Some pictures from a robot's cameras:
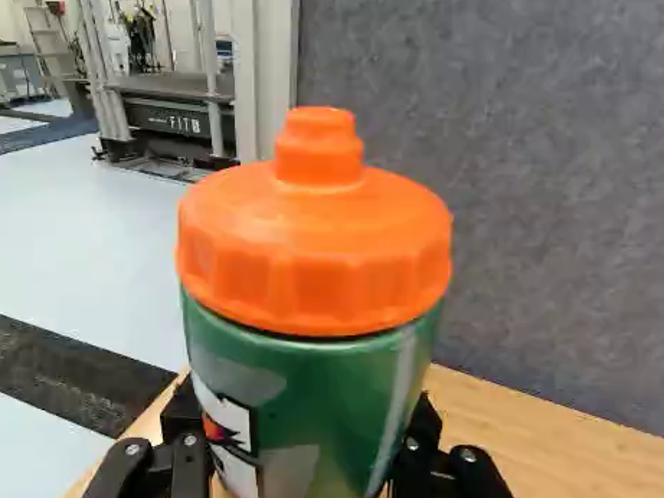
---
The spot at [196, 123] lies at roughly 7.6 feet from the camera.
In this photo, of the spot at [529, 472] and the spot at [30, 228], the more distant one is the spot at [30, 228].
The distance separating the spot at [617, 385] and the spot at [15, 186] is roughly 10.7 feet.
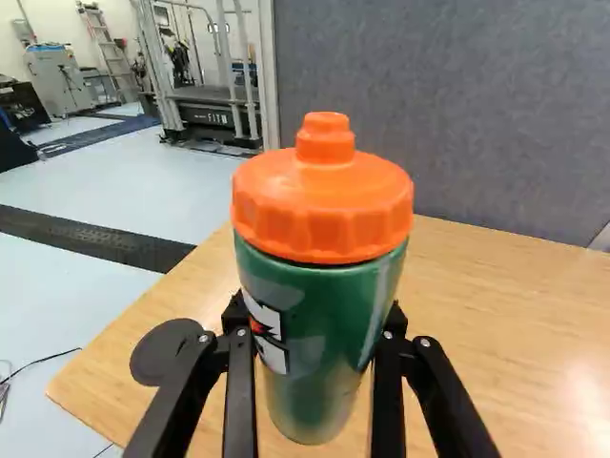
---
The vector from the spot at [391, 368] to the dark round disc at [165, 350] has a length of 1.1 feet.
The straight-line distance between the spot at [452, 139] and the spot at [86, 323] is 5.4 feet.
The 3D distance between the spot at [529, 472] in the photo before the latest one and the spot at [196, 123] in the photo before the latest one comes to 8.3 feet.
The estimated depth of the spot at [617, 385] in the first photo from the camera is 1.0 feet.
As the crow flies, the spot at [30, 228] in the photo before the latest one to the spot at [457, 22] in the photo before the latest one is 7.8 feet.
